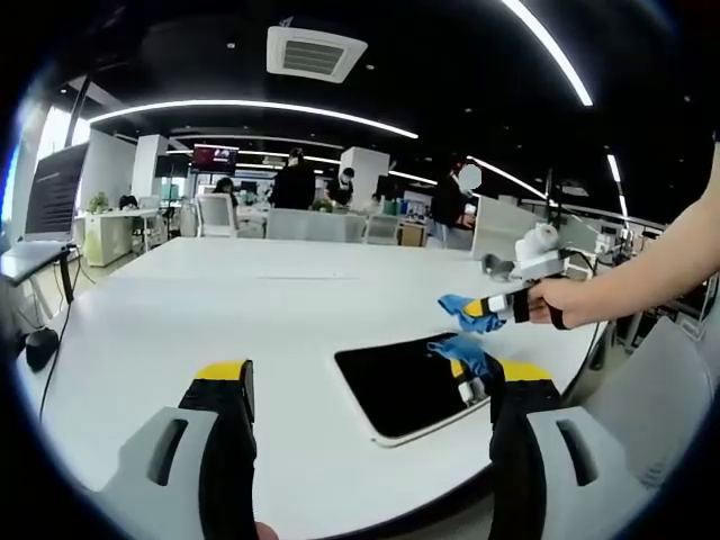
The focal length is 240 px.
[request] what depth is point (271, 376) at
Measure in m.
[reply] About 0.246 m.
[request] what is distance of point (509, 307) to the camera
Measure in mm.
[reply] About 300 mm.
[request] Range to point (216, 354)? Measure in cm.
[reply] About 25.2 cm.
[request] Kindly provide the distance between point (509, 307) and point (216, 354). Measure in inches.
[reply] About 16.2 in.
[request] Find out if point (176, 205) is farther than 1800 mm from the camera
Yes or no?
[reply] Yes.
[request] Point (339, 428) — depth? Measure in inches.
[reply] About 7.5 in.
